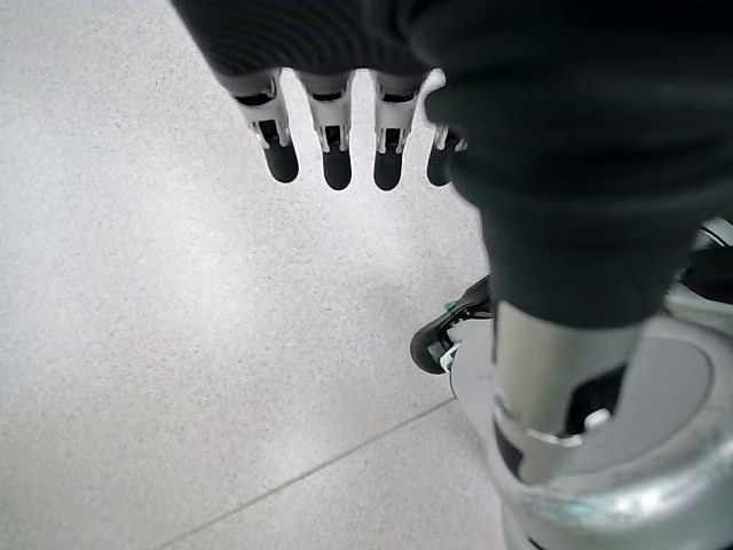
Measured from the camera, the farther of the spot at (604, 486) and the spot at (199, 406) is the spot at (199, 406).
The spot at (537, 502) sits 0.118 m from the camera.
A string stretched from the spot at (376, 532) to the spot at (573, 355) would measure 0.434 m.
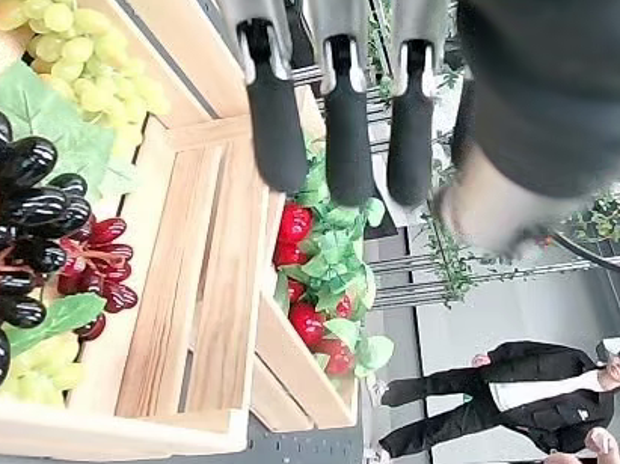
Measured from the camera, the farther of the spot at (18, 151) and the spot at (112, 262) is the spot at (112, 262).
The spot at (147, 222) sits 0.446 m from the camera.
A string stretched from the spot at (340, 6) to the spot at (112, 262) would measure 0.305 m.
